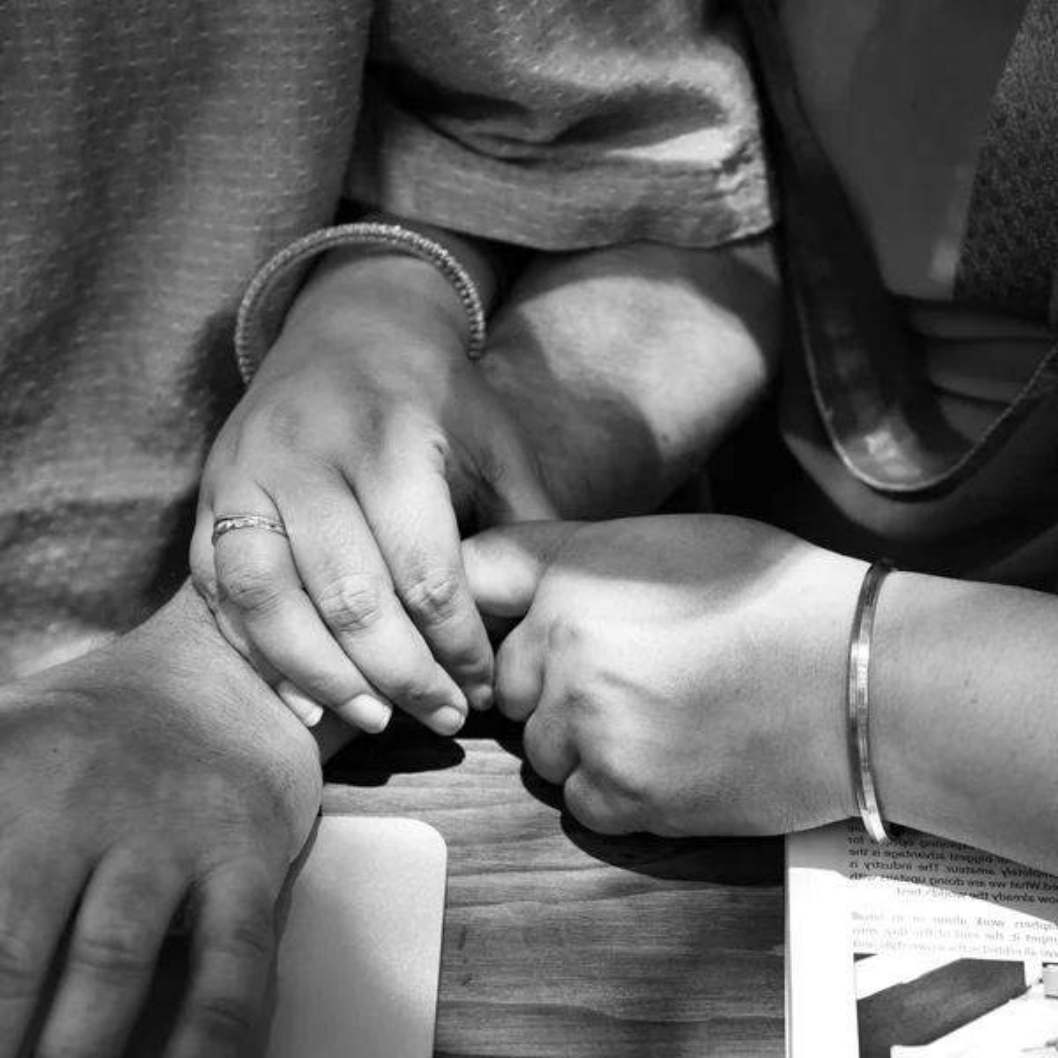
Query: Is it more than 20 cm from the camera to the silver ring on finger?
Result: Yes.
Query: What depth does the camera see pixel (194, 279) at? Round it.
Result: Its depth is about 61 cm.
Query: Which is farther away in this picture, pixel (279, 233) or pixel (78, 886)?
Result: Pixel (279, 233) is farther.
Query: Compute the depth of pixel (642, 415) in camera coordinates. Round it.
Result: Looks like 63 cm.
